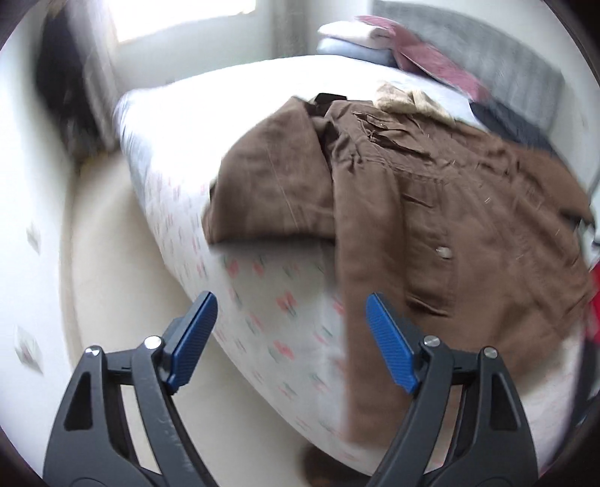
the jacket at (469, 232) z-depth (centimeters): 23
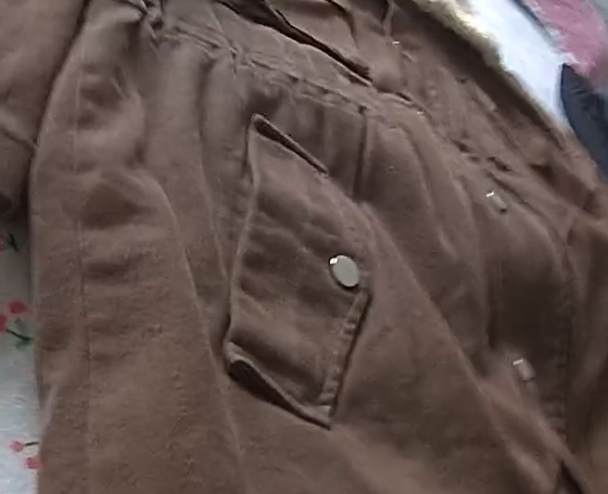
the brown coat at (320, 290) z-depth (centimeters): 25
